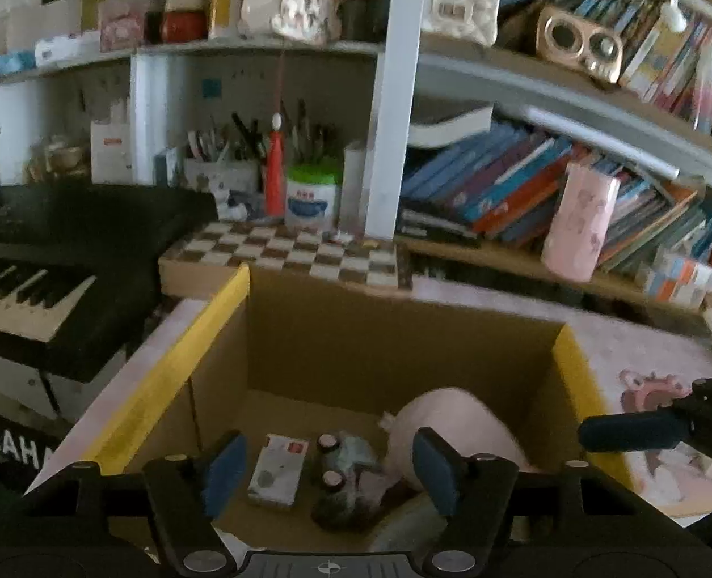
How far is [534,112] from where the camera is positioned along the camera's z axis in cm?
51.3

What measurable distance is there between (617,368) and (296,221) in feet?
1.652

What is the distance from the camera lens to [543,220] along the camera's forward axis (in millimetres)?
610

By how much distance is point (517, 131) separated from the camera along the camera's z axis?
571 millimetres

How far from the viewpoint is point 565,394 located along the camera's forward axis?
0.244 meters

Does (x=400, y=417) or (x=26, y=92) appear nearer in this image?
(x=400, y=417)

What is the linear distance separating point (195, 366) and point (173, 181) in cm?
59.9

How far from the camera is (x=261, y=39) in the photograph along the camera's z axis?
1.614 ft

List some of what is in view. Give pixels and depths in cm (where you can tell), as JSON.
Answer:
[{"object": "pink plush toy", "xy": [448, 425]}, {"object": "black keyboard", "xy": [64, 218], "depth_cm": 52.7}]

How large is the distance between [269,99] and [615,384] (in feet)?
2.458

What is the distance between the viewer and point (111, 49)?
1.772 feet

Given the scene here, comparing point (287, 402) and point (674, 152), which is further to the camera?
point (674, 152)

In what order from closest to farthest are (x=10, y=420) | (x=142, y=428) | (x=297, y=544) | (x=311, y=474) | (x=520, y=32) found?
(x=142, y=428) → (x=297, y=544) → (x=311, y=474) → (x=520, y=32) → (x=10, y=420)

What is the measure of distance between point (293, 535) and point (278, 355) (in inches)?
5.41

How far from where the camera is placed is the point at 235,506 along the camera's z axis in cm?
23.9

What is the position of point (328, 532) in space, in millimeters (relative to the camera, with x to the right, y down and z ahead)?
(-16, 151, 232)

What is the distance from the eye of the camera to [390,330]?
294mm

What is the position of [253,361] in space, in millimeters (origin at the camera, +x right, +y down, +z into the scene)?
(-80, 56, 322)
